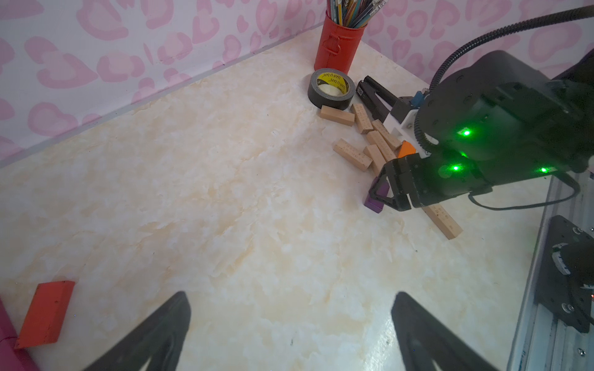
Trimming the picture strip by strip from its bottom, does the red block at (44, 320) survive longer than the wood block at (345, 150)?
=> No
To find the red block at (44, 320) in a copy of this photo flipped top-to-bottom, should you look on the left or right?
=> Left
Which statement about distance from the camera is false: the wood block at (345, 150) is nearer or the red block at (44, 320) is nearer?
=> The wood block is nearer
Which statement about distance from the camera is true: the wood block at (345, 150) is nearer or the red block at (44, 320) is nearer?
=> The red block is nearer
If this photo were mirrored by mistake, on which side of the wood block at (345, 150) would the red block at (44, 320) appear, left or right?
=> Right
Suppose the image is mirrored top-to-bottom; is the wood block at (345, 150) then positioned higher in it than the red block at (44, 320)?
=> No
